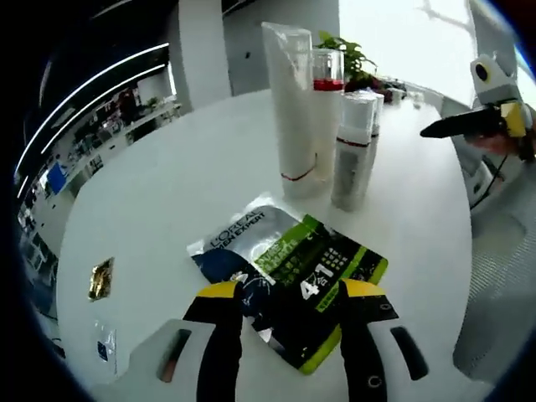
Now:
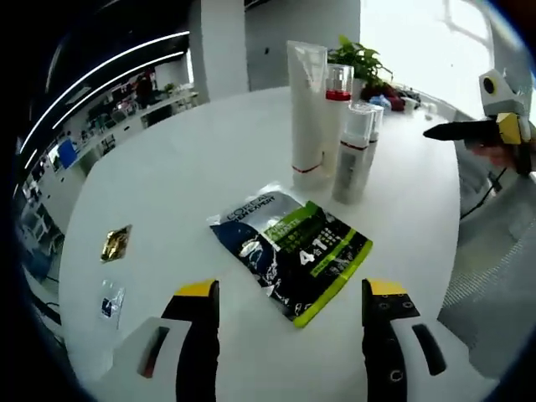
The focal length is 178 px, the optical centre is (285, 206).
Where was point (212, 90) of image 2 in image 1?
[194, 100]
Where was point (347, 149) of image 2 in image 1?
[347, 147]
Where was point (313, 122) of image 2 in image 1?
[301, 119]
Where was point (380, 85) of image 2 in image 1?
[365, 77]
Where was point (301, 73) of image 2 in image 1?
[282, 60]
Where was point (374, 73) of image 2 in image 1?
[358, 66]
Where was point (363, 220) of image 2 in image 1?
[370, 229]
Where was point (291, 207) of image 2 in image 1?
[286, 224]
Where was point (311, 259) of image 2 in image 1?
[315, 291]
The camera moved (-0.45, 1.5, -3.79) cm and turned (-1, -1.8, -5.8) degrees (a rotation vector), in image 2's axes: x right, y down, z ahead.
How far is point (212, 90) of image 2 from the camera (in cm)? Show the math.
Match in image 1: (194, 100)
Lens distortion: too large to triangulate
Estimated depth ≈ 199.6 cm
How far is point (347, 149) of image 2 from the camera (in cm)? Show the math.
Match in image 1: (347, 147)
Lens distortion: too large to triangulate
Estimated depth ≈ 17.2 cm
